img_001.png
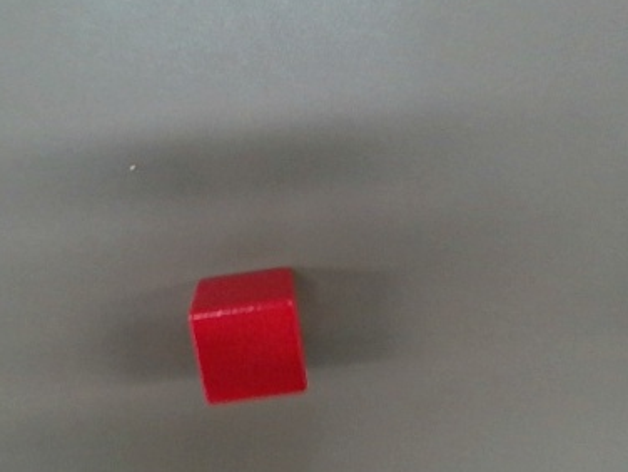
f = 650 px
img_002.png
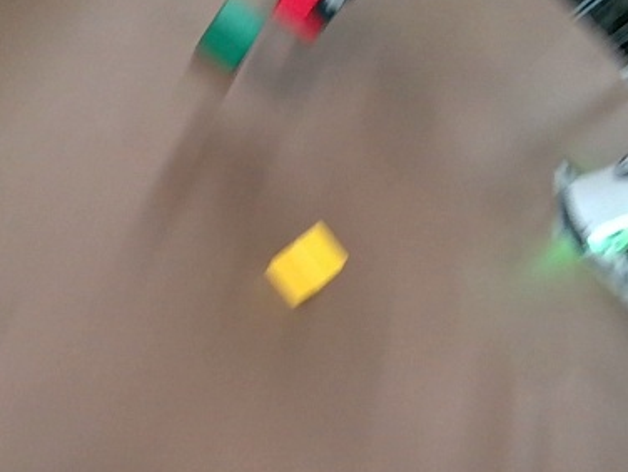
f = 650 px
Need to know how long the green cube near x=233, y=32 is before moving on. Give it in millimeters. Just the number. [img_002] 77
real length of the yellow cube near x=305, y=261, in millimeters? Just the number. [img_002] 82
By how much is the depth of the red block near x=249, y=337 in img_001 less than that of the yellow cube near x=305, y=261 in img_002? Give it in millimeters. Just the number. 352
